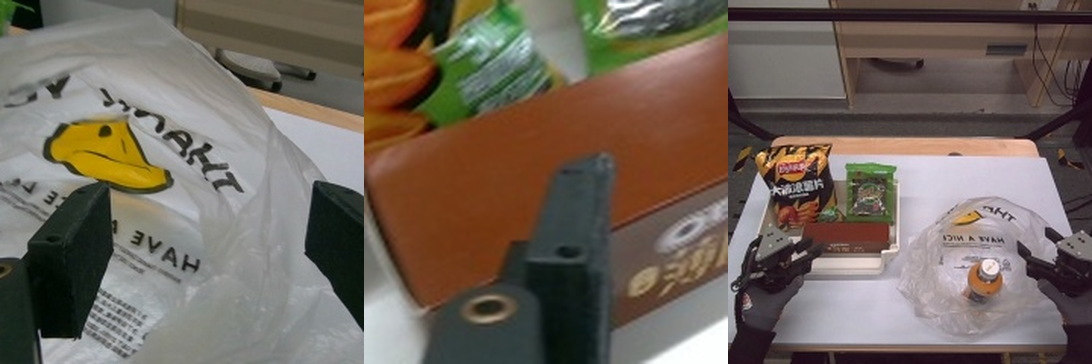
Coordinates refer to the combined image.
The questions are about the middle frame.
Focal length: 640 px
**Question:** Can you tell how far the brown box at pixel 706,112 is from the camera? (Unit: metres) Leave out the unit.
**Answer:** 0.163

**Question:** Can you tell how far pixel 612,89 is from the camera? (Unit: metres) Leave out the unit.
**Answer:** 0.169

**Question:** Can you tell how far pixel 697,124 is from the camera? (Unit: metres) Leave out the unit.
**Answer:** 0.161

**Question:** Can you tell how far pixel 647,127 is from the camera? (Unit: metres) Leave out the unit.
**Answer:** 0.160

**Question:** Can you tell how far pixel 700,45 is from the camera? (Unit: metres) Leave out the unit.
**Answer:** 0.179

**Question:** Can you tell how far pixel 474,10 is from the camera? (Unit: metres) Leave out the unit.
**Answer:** 0.180

